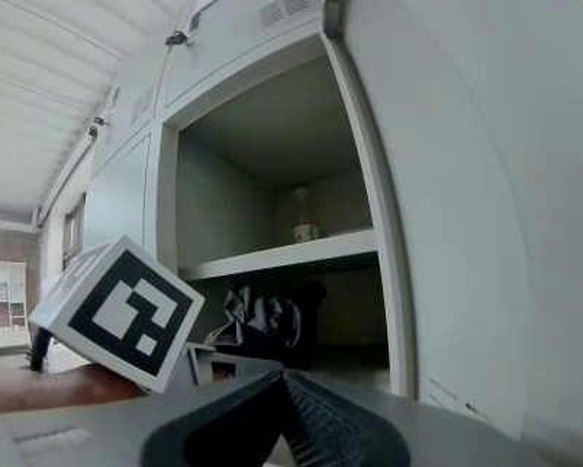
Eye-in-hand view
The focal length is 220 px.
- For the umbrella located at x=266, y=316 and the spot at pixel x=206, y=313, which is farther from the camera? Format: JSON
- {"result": "spot at pixel x=206, y=313"}
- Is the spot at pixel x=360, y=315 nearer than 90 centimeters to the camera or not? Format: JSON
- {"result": true}
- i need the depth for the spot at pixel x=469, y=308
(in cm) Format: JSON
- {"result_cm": 7.7}
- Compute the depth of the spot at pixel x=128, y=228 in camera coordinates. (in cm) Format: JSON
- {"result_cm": 27.8}
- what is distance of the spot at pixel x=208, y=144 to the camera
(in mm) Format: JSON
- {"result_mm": 378}
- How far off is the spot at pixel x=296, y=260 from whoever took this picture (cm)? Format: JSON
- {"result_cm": 23.1}
